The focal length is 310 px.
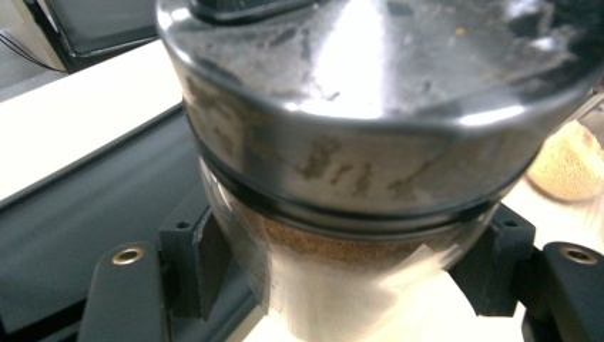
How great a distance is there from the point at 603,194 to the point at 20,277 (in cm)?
49.4

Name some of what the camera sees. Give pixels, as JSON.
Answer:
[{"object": "jar", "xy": [356, 143]}]

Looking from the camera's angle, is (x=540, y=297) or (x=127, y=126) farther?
(x=127, y=126)

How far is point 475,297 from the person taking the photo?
0.261ft

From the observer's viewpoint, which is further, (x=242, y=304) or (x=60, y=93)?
(x=60, y=93)

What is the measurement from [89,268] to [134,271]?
19.2 centimetres

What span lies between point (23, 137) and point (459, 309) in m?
0.389

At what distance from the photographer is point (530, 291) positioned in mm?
69

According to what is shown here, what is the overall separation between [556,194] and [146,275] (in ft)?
1.180

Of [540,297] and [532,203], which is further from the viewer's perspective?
[532,203]

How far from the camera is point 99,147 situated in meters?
0.277

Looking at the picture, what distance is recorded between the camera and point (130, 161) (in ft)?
0.884

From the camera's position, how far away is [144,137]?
28.8 cm

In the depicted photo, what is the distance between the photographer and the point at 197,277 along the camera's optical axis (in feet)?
0.240

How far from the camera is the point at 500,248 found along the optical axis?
0.234 feet

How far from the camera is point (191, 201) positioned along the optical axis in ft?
0.274

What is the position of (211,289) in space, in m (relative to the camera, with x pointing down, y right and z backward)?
(0.031, -0.023, -0.079)

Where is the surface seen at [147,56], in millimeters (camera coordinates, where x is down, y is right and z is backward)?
(-136, -183, -364)
